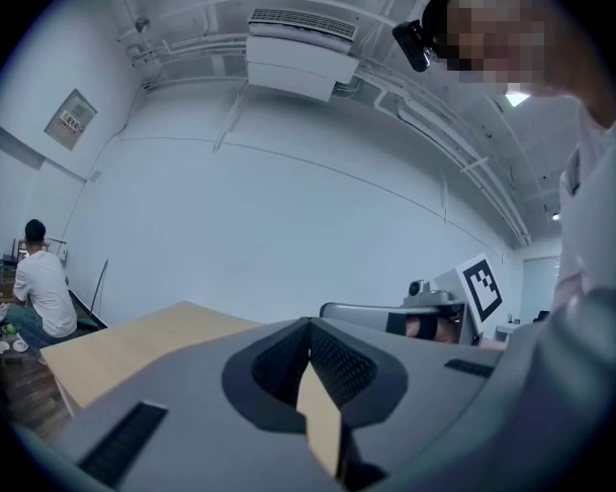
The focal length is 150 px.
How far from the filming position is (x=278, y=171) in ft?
3.801

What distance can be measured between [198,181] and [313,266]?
3.806 ft

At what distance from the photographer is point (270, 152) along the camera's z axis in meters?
1.163

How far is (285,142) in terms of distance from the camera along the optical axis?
1202mm

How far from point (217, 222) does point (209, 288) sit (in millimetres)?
492

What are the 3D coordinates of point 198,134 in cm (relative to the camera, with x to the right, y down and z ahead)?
(-103.4, -105.0, 105.6)

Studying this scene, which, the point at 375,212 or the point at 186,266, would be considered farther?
the point at 375,212

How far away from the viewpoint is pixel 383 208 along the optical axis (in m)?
1.298

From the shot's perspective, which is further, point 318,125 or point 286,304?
point 318,125

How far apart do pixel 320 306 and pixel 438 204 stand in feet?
5.826

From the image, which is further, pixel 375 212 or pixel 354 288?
pixel 375 212

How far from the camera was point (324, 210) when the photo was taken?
3.908ft

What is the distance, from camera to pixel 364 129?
1.379 m

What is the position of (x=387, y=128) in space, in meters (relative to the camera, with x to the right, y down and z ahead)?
(0.979, -1.423, 1.452)

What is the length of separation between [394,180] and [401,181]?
8.5 centimetres

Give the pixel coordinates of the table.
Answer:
(133, 347)

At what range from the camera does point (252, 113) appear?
1.188 m

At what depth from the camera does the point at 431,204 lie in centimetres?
143.4
